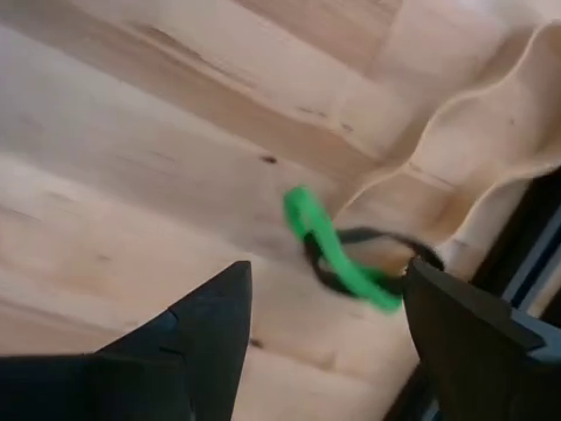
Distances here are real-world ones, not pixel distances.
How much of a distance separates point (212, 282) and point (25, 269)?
111mm

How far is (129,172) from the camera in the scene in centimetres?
15.4

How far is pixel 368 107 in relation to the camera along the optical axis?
0.522 feet

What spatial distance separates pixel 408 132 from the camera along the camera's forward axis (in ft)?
0.537

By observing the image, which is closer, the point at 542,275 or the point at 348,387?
the point at 542,275

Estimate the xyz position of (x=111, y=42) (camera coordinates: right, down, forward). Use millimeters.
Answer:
(-61, -61, 140)

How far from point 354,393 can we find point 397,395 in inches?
1.00

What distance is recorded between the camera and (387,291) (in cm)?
16.6

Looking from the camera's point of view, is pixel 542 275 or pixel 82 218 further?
pixel 542 275

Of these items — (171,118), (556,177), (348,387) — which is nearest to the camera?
(171,118)

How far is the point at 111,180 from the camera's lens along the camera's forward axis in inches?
6.04

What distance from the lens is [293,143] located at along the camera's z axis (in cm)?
15.9

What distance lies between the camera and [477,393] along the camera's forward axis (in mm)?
69

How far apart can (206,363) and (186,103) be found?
0.109m

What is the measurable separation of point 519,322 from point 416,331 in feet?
0.101

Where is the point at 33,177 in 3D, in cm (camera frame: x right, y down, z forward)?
(-9.5, -1.3, 14.9)

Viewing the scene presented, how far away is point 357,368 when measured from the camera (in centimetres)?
19.7

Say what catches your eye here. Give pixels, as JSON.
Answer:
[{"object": "green band", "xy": [334, 254]}]
